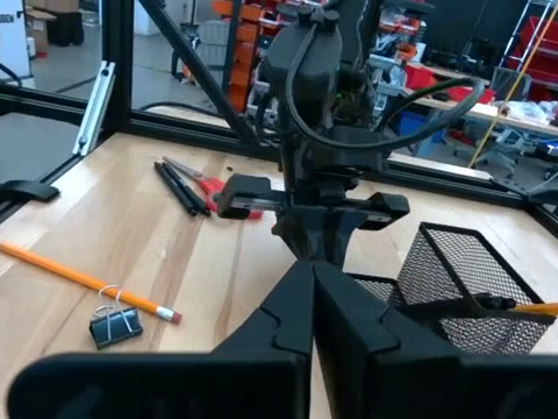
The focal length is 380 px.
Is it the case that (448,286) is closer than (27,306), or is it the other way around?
(448,286)

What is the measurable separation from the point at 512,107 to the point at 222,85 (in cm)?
165.9

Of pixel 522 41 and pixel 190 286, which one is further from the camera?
pixel 522 41

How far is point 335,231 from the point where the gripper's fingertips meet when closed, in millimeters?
216

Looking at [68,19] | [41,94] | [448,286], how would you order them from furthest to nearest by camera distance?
[68,19] > [41,94] > [448,286]

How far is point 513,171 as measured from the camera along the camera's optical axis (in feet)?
10.655

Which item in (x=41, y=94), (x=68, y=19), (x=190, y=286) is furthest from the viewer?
(x=68, y=19)

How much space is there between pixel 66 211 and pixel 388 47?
1.819 m

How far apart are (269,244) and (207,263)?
0.251ft

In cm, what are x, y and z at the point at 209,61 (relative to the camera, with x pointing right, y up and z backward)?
(-41.4, 88.4, -223.5)

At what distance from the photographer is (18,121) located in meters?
2.378

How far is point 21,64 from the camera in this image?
2508 millimetres

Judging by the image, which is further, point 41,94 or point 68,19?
point 68,19

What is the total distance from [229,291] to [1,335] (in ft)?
0.546

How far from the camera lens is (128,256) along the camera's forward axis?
0.344 meters

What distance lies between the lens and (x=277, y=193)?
1.088ft

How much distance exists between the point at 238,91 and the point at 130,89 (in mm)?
1655

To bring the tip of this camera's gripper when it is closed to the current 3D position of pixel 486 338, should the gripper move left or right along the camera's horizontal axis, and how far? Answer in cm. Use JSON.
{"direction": "right", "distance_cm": 11.9}

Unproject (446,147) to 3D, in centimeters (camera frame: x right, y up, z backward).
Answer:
(150.7, 55.9, -340.2)

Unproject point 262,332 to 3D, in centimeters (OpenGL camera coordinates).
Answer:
(-0.3, -2.1, -6.4)

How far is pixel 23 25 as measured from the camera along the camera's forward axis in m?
2.501

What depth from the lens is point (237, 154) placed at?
604 mm

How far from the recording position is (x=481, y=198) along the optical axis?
0.646m

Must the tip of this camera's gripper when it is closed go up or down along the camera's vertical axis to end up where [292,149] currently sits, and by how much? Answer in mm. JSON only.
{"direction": "up", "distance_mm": 71}

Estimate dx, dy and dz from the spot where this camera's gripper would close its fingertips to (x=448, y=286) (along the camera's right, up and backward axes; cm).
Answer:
(10.2, -3.2, -13.9)

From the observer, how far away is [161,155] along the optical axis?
547 mm

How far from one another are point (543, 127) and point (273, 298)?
2.410 m
